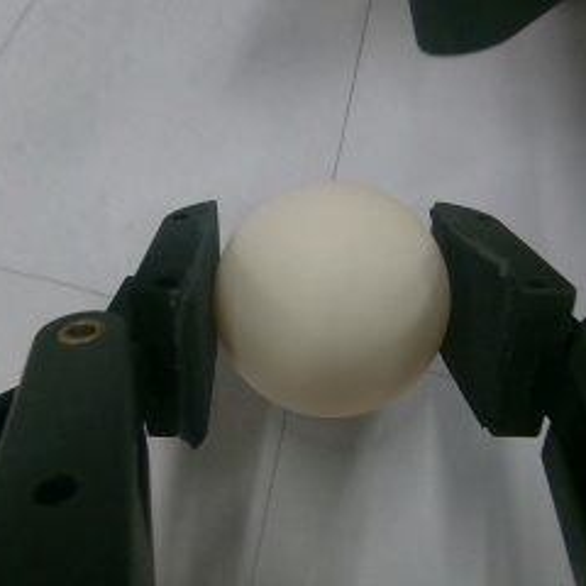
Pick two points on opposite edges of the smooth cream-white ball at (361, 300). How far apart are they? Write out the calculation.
Physical span ≈ 3.6 cm
Edge pixels: (216, 300), (448, 300)
Span in pixels = 448 − 216 = 232 px
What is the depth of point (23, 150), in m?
0.127
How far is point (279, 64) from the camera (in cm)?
15.1
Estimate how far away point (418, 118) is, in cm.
14.9
